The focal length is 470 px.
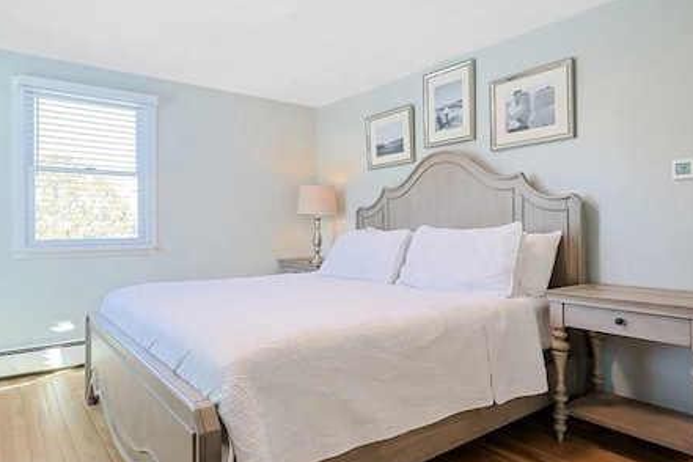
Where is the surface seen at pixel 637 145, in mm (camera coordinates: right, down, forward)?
(1532, -450, 2369)

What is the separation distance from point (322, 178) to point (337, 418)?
346 cm

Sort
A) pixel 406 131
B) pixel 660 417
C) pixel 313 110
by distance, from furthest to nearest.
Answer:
1. pixel 313 110
2. pixel 406 131
3. pixel 660 417

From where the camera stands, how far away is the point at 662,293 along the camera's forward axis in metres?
2.16

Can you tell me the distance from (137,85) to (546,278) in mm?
3431

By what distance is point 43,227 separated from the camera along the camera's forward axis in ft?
11.7

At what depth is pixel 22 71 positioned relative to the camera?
346 cm

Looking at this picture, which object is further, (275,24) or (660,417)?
(275,24)

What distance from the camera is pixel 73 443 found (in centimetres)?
235

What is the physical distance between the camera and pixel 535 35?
2833mm

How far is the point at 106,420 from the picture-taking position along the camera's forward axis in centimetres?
246

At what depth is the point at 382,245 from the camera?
125 inches

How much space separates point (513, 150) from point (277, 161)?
240cm

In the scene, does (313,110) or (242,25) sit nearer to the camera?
(242,25)

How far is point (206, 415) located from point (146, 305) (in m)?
1.08

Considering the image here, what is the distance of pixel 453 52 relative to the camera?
10.7 ft

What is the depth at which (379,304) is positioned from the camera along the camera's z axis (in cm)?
213

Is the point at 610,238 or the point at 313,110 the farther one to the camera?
the point at 313,110

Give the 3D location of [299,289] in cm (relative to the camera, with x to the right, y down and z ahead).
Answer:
(-26, 34, 270)

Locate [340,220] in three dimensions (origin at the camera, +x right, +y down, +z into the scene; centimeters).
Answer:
(-5, -10, 459)

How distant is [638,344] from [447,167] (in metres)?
1.64

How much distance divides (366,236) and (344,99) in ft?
5.59

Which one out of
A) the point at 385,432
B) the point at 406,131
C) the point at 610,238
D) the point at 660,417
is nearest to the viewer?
the point at 385,432
